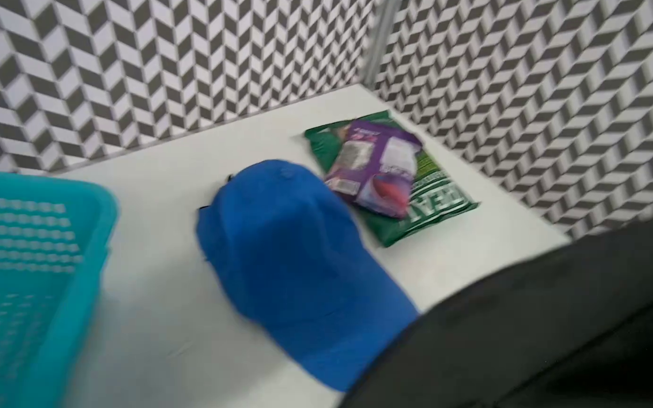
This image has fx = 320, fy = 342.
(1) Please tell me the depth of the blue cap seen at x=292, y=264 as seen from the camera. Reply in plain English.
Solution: Its depth is about 329 millimetres.
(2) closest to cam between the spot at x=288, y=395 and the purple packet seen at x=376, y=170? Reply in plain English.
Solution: The spot at x=288, y=395 sits closer.
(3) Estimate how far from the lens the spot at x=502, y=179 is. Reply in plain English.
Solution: Depth: 674 millimetres.
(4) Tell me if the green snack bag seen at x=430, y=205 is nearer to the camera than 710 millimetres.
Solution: yes
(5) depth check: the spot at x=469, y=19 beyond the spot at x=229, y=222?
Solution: yes
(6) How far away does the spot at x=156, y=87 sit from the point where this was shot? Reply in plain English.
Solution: Approximately 463 millimetres.
